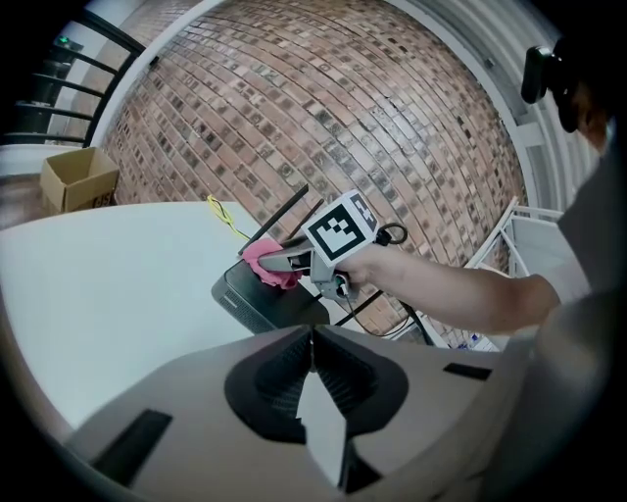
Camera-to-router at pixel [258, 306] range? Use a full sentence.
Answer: The router at pixel [258, 306] sits 20.6 cm from the camera.
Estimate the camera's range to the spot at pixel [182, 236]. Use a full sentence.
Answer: The estimated depth of the spot at pixel [182, 236] from the camera is 21.7 cm.
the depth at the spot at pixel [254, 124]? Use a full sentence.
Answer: The z-distance from the camera to the spot at pixel [254, 124] is 45.7 cm.
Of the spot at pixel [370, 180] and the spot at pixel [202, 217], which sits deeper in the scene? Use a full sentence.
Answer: Comparing how far the spot at pixel [370, 180] and the spot at pixel [202, 217] are from the camera, the farther is the spot at pixel [370, 180].
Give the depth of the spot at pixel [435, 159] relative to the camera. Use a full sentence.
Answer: From where the picture was taken, the spot at pixel [435, 159] is about 47.6 cm away.
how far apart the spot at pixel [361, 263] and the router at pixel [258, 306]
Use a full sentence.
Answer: The straight-line distance between the spot at pixel [361, 263] and the router at pixel [258, 306] is 16.4 cm.
